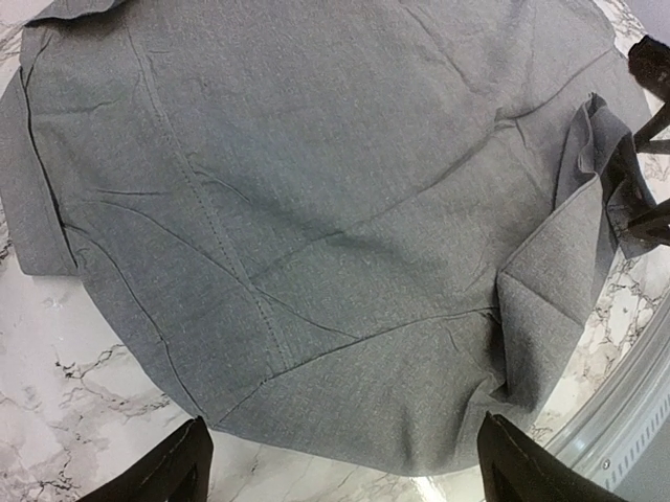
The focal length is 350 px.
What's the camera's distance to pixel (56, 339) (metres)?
0.160 m
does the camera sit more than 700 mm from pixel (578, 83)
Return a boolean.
false
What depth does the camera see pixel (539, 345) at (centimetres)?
16.5 cm
